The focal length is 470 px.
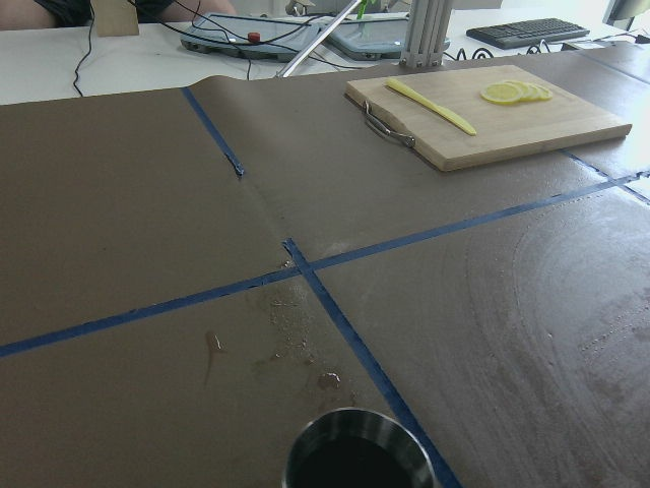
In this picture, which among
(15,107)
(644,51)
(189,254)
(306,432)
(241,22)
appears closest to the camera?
(306,432)

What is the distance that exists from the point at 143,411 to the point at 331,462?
155mm

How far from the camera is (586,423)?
29.8 cm

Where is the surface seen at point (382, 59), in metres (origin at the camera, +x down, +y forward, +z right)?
(-0.442, 1.117, 0.134)

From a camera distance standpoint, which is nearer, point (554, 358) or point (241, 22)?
point (554, 358)

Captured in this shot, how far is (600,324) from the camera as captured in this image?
0.366 meters

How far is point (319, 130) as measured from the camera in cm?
58.7

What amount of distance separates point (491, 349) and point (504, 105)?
0.438 m

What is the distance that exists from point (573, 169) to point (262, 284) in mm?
414

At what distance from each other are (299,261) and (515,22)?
1.450 m

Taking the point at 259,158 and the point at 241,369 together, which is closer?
the point at 241,369

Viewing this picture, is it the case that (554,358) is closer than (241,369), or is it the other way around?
(241,369)

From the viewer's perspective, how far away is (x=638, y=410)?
30.8 cm

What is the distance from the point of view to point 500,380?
0.318 metres

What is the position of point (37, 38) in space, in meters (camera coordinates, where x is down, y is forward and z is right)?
(-0.472, 1.063, -0.653)

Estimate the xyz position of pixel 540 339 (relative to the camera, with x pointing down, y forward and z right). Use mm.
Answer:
(68, 350, 159)

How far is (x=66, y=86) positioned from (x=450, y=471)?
0.923m

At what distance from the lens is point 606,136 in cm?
63.6

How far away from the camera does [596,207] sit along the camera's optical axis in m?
0.501

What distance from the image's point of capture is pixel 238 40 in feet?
3.464

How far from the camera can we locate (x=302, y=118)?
24.05 inches

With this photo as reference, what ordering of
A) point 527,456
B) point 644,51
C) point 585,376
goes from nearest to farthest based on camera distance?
1. point 527,456
2. point 585,376
3. point 644,51

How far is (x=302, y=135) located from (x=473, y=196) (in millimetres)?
216
